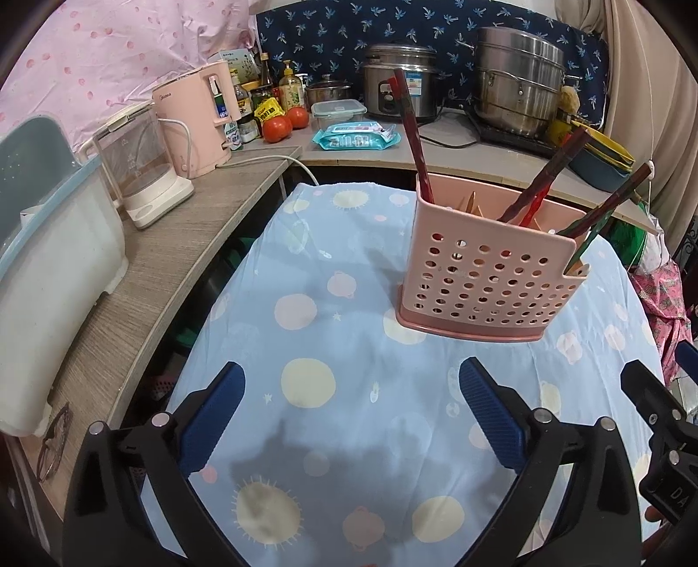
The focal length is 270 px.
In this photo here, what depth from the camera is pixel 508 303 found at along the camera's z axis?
0.22 metres

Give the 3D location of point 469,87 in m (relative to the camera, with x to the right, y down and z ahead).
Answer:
(0.482, -0.791, 0.792)

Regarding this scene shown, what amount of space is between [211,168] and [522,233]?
59.8 centimetres

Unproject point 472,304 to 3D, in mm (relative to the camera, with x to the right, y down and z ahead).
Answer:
(115, 20, 234)

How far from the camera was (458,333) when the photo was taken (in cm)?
26.7

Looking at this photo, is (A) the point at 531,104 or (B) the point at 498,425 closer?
(B) the point at 498,425

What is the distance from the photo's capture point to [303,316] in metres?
0.29

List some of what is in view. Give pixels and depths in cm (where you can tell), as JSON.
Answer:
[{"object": "wooden counter", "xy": [166, 279], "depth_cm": 28.9}, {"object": "blue patterned tablecloth", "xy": [349, 349], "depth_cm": 26.6}, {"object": "pink perforated utensil holder", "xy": [489, 279], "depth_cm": 20.7}, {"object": "white bin", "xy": [53, 279]}, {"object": "glass kettle", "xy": [140, 175]}, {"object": "pink appliance", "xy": [196, 118], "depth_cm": 41.6}]

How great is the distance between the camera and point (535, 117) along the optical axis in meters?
0.50

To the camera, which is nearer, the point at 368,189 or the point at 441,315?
the point at 441,315

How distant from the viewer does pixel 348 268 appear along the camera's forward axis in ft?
1.11

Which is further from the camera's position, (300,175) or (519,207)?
(300,175)

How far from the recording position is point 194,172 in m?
0.49

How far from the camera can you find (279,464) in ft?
0.63

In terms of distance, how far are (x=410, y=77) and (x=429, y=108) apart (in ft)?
0.44

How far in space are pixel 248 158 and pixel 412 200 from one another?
14.79 inches

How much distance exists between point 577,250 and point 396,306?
0.705 ft

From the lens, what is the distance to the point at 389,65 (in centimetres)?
58.0
